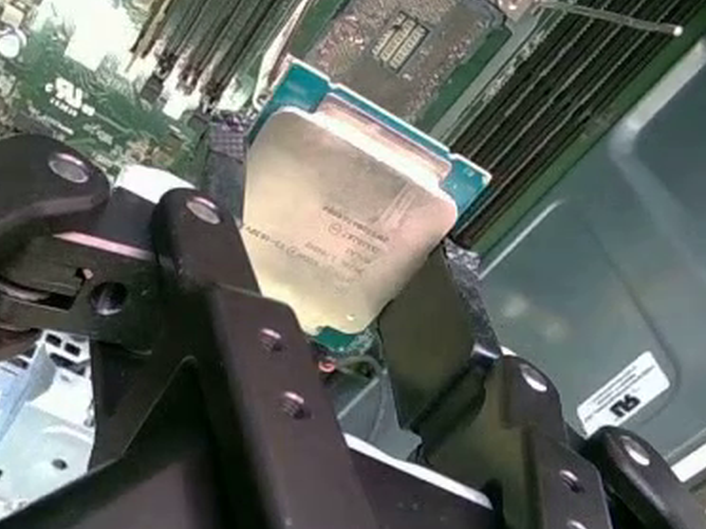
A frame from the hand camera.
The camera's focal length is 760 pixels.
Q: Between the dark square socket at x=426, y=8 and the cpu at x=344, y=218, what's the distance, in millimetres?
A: 156 millimetres
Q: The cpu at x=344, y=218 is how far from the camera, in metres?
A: 0.146 metres
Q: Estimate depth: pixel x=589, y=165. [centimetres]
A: 31.1 centimetres
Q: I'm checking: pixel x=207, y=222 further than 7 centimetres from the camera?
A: yep
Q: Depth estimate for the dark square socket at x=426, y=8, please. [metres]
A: 0.275 metres
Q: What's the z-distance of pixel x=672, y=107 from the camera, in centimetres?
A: 29.4 centimetres
